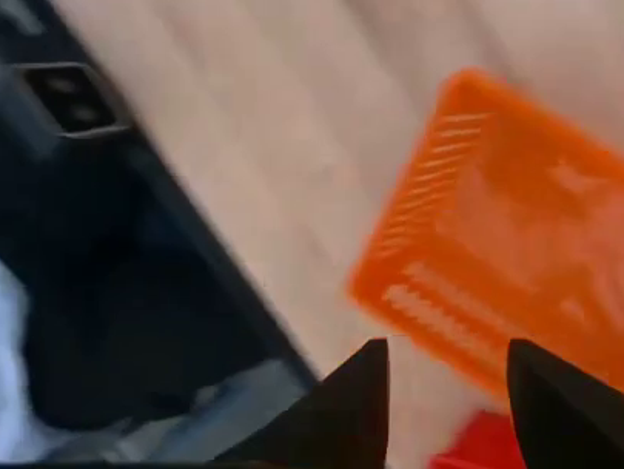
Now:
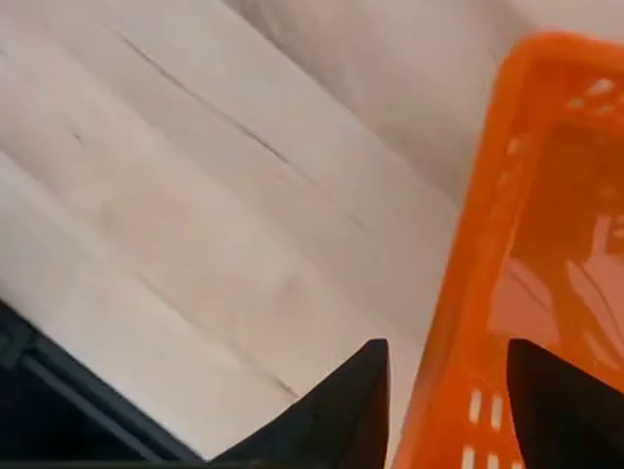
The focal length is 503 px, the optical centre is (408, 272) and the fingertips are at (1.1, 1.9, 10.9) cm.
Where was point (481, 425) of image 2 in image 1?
[415, 278]
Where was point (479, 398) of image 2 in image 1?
[419, 267]
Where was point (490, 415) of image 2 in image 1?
[423, 276]
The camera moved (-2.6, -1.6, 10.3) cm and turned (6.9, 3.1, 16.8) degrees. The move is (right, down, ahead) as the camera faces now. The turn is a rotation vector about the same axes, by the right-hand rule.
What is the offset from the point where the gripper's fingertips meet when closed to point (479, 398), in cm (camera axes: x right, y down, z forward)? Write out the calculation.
Match in image 1: (419, 267)
Lens distortion: small
Without the rotation = (419, 267) rotated by (-6.9, -3.1, -16.8) degrees = (399, 328)
Shift in x = 399 - 479 = -80 px
Pixels from centre = 399 - 408 = -9 px
Depth = (focal length * move right - pixels from centre * move ahead) / shift = (503 * (-2.6) - (-9) * 10.3) / (-80) = (-1307.8 - (-92.7)) / (-80) = -1215.1 / (-80) = 15.2 cm
Right of the camera = (x - centre x) * depth / focal length = (479 - 408) * 15.2 / 503 = 2.1 cm
Down from the camera = (y - centre y) * depth / focal length = (398 - 272) * 15.2 / 503 = 3.8 cm
From the fingertips = (right, down, depth) - fingertips = (2.1, 3.8, 15.2) - (1.1, 1.9, 10.9) = (1.0, 1.9, 4.3) cm
Would the fingertips close on that exact spot? no
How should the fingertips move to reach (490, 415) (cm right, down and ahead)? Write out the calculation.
Match in image 1: (423, 276)
Lens distortion: small
Without the rotation = (423, 276) rotated by (-6.9, -3.1, -16.8) degrees = (406, 335)
Shift in x = 406 - 490 = -84 px
Pixels from centre = 406 - 408 = -2 px
Depth = (focal length * move right - pixels from centre * move ahead) / shift = (503 * (-2.6) - (-2) * 10.3) / (-84) = (-1307.8 - (-20.6)) / (-84) = -1287.2 / (-84) = 15.3 cm
Right of the camera = (x - centre x) * depth / focal length = (490 - 408) * 15.3 / 503 = 2.5 cm
Down from the camera = (y - centre y) * depth / focal length = (415 - 272) * 15.3 / 503 = 4.3 cm
From the fingertips = (right, down, depth) - fingertips = (2.5, 4.3, 15.3) - (1.1, 1.9, 10.9) = (1.4, 2.4, 4.4) cm
Would the fingertips close on that exact spot? no
